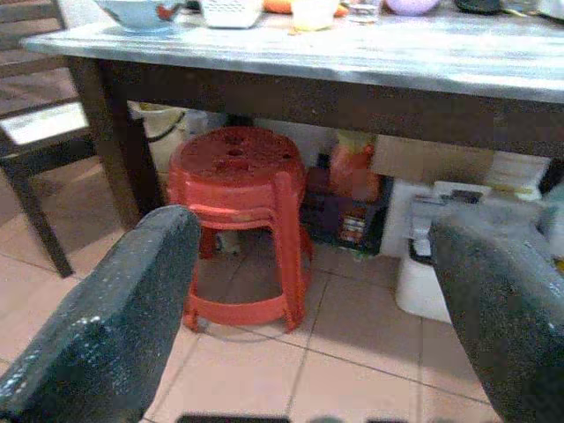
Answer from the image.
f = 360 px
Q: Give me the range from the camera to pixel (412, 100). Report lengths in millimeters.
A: ~459 millimeters
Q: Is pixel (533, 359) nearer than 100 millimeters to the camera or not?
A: yep
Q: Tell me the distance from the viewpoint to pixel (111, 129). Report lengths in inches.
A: ~26.9 inches
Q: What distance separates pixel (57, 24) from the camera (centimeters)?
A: ~116.0 centimeters
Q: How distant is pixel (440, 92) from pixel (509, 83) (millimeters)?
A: ~75 millimeters
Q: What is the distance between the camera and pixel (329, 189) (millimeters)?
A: ~1134 millimeters
